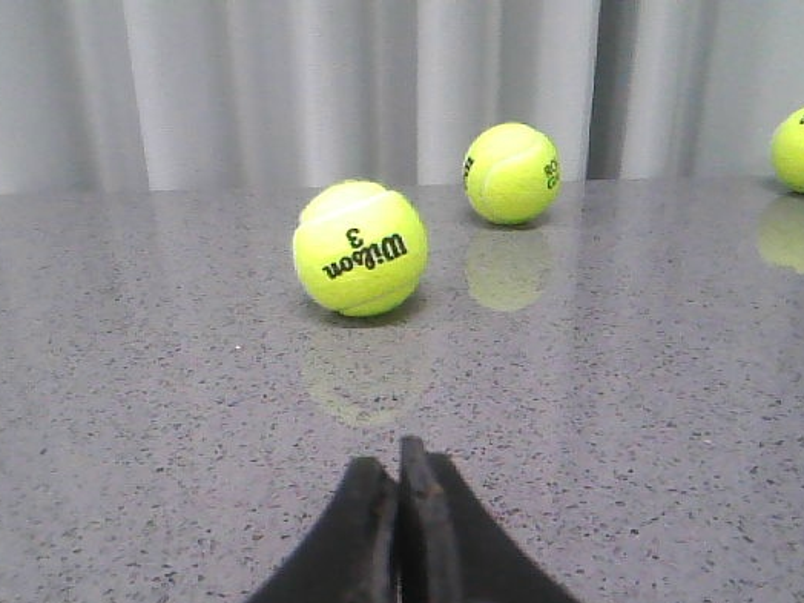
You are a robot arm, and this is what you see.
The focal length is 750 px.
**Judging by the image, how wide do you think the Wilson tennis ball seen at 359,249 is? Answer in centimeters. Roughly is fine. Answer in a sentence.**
The width of the Wilson tennis ball seen at 359,249 is 7 cm.

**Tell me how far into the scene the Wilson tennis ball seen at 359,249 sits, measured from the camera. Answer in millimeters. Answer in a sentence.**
The Wilson tennis ball seen at 359,249 lies at roughly 360 mm from the camera.

